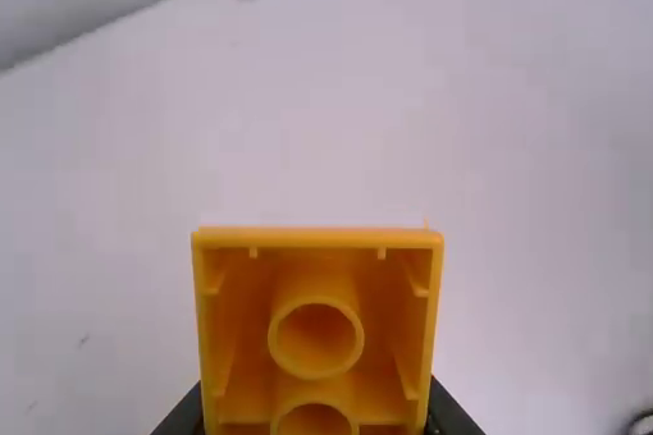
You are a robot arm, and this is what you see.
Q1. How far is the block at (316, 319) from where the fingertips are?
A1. about 1.1 in

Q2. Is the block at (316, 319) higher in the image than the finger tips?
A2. yes

